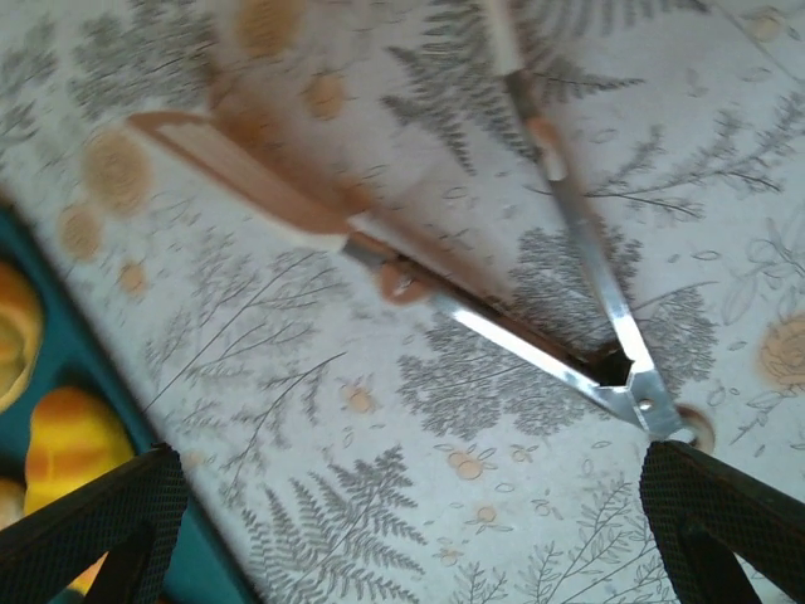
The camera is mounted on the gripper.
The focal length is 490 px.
<question>Which direction, left or right, would you tug the smooth dark teal tray at pixel (x=205, y=575) to get it farther from the middle of the image?</question>
<answer>left</answer>
<question>If a crop mistakenly cut the glossy yellow ridged roll at pixel (x=79, y=441) out of the photo, which half was kept, right or left?</question>
<answer>right</answer>
<question>Looking at a transparency of this image from its reverse side, is the glossy yellow ridged roll at pixel (x=79, y=441) to the left or right?</question>
<answer>right</answer>
<question>Suppose the image is cut in two down the middle and only the right piece is saved. Is the part of the smooth dark teal tray at pixel (x=205, y=575) in the saved piece?</question>
<answer>no</answer>
